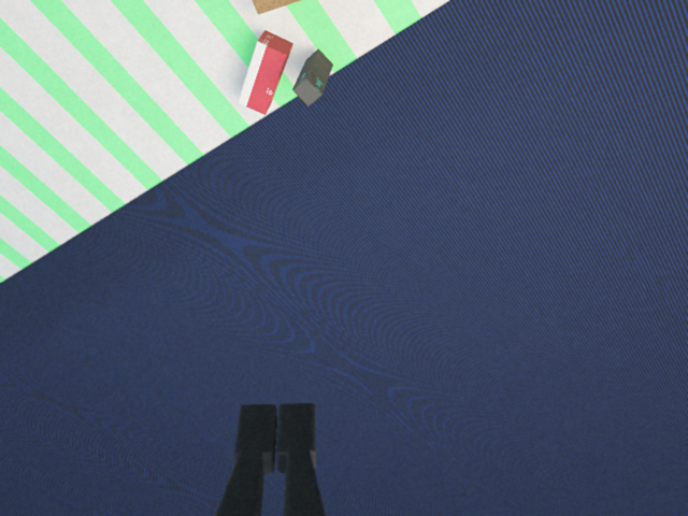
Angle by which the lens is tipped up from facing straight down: 43°
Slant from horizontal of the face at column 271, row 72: 0°
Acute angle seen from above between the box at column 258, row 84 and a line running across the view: 67°
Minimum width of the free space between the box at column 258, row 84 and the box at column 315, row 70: 1.4 centimetres
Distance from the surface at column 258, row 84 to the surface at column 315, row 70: 5.2 centimetres
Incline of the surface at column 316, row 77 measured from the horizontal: 90°
